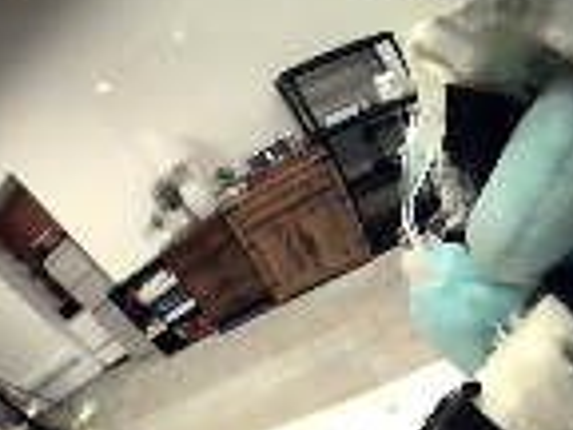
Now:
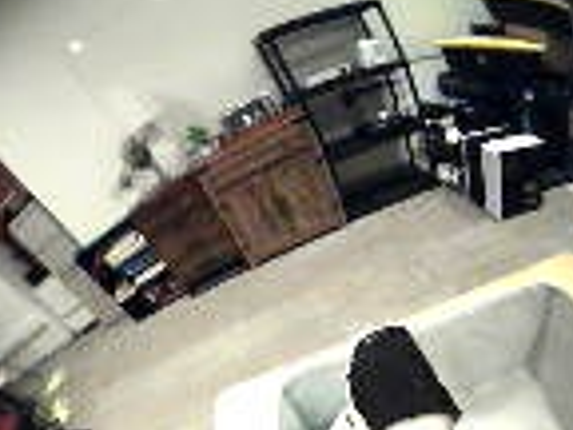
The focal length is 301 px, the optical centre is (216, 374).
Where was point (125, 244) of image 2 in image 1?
[157, 282]
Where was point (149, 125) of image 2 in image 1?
[178, 166]
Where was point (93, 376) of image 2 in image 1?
[124, 408]
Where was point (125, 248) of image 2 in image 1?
[157, 285]
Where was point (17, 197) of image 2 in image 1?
[51, 234]
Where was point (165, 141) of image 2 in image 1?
[194, 182]
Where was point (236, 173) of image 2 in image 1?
[264, 212]
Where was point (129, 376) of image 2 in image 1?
[160, 410]
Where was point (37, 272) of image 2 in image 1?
[70, 307]
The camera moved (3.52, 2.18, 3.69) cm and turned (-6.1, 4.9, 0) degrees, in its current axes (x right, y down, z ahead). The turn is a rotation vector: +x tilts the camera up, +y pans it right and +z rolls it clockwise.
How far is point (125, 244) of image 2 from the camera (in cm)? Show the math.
Match in image 1: (157, 282)
Lens distortion: too large to triangulate
Estimated depth ≈ 222.1 cm
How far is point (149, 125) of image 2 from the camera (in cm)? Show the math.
Match in image 1: (178, 166)
Lens distortion: too large to triangulate
Estimated depth ≈ 168.1 cm
